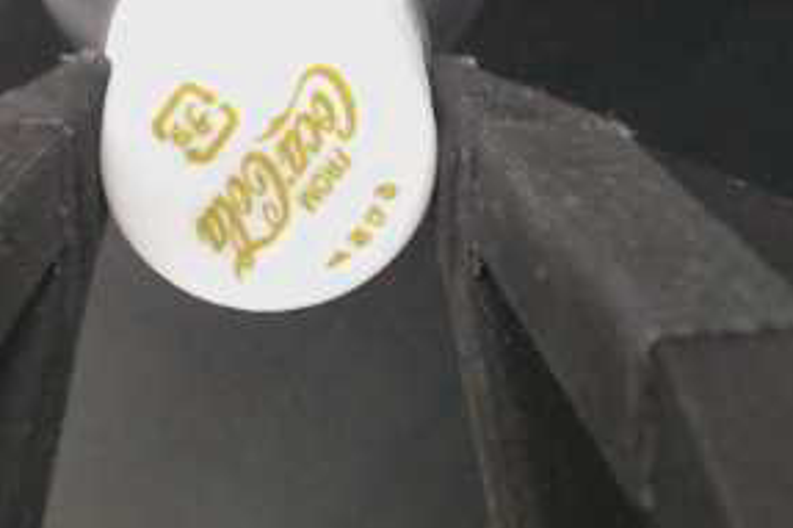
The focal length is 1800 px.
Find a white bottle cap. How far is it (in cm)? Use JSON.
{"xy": [269, 109], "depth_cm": 15.0}
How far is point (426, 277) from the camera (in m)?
0.388
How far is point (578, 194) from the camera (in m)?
0.113
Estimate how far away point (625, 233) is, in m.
0.105
